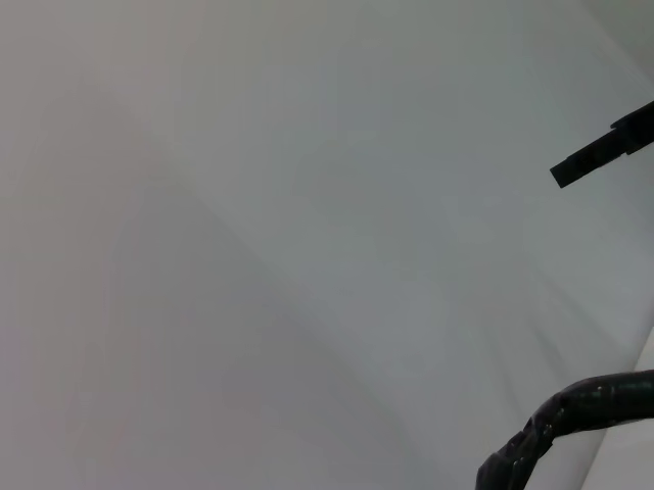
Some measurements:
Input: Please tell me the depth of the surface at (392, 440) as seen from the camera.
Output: ~418 mm
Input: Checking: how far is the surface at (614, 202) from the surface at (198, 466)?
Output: ~430 mm
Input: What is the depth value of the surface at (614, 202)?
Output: ~566 mm
